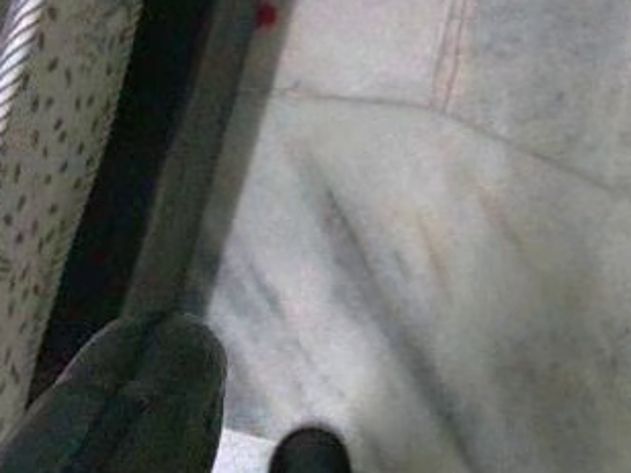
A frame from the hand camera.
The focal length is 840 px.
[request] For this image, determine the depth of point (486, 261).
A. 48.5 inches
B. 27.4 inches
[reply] B
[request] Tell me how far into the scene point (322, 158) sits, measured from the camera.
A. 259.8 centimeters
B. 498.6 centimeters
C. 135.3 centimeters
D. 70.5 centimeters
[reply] D
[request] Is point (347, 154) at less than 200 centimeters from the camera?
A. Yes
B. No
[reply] A
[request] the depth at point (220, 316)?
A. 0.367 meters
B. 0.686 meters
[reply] B
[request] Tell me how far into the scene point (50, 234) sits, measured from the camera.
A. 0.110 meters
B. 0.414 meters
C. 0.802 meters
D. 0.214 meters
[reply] B
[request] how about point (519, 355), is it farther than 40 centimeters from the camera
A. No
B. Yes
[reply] B
